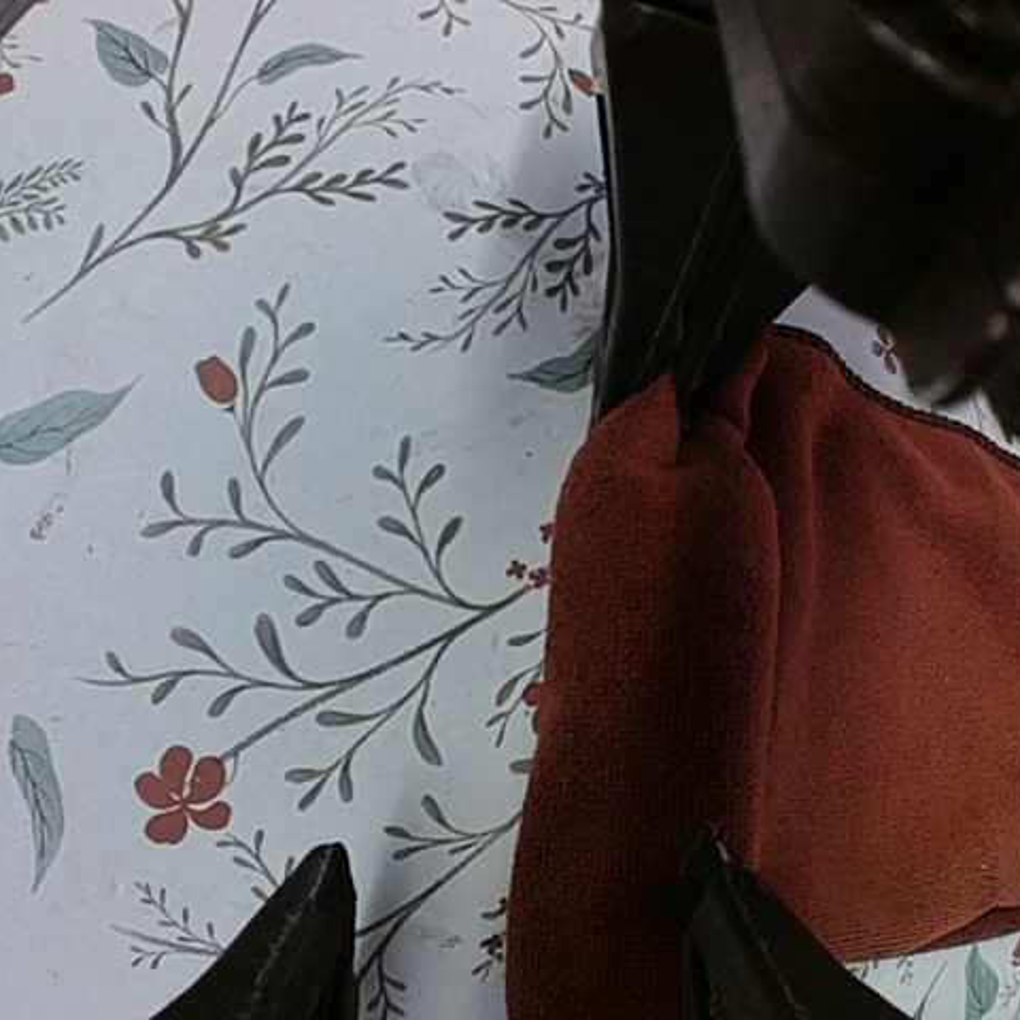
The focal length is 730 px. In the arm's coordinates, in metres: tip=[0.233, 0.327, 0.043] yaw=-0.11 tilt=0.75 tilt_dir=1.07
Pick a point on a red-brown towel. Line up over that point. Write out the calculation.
Red-brown towel: at (853, 638)
Going straight down, the gripper lands at: (454, 829)
Offset right in the picture ≈ 0.093 m
Offset up in the picture ≈ 0.033 m
Picture right, in the arm's axes = (cos(yaw), sin(yaw)) = (cos(-0.11), sin(-0.11)) = (0.994, -0.110)
Picture up, in the arm's axes = (-sin(yaw), cos(yaw)) = (0.110, 0.994)
Move = offset right * picture right + offset up * picture up = 0.093 * (0.994, -0.110) + 0.033 * (0.110, 0.994) = (0.096, 0.023) m
Target = tip + move = (0.233, 0.327) + (0.096, 0.023) = (0.329, 0.350) m
Length of the move = sqrt(0.096^2 + 0.023^2) = 0.099 m
Lined up before moving (within 0.02 m)? 0.099 >= 0.02, so no
